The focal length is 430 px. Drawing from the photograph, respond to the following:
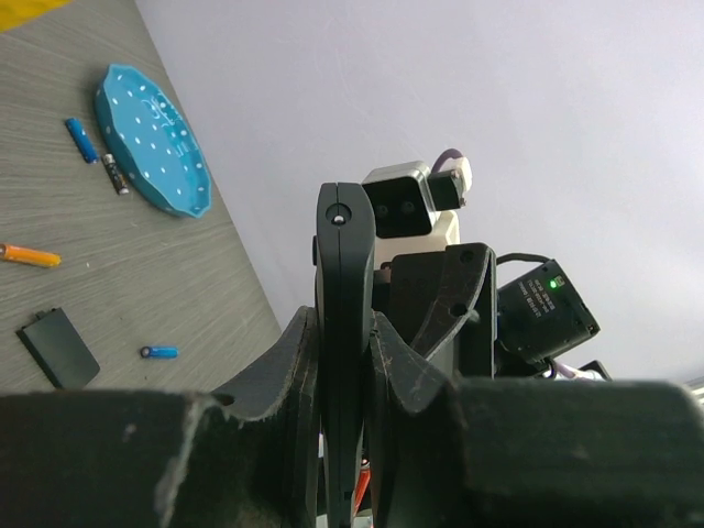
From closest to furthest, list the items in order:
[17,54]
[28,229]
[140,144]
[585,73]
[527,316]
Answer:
[527,316], [28,229], [17,54], [140,144], [585,73]

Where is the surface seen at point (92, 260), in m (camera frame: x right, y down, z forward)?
(-0.223, -0.005, 0.367)

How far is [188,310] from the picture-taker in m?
0.49

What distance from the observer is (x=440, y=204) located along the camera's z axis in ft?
0.86

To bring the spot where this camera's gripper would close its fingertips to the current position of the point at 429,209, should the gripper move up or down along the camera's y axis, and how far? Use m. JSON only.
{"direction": "up", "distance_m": 0.052}

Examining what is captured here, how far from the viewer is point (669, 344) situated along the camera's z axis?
75.8 centimetres

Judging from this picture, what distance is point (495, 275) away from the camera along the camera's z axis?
0.23 metres

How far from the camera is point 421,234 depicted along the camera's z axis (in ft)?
0.89

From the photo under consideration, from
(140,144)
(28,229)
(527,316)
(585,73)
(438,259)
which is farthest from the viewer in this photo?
(585,73)

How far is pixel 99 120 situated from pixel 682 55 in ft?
2.78

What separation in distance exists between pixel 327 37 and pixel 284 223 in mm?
316

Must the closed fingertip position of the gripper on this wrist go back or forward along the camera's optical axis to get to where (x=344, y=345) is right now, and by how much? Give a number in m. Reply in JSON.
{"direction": "back", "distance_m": 0.049}

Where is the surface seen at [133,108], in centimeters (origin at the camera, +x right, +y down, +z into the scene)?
(-26.7, -19.3, 52.1)

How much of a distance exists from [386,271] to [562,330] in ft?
0.39

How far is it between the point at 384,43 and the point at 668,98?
0.47 meters

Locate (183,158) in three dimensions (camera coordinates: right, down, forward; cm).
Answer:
(-23.7, -15.0, 59.9)

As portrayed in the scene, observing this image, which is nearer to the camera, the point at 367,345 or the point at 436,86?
the point at 367,345

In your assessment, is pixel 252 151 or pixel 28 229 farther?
pixel 252 151

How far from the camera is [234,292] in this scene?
62.8 centimetres

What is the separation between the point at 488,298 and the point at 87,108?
0.45 meters

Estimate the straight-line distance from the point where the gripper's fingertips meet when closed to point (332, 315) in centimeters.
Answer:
5.3

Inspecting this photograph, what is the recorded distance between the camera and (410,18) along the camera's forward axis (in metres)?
0.70

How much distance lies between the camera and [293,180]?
0.74m

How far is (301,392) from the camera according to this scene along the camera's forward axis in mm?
77

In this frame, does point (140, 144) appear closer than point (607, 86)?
Yes

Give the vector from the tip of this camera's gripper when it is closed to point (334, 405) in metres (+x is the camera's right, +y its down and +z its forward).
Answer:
(-0.001, 0.016, -0.043)

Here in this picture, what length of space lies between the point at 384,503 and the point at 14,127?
0.41 meters
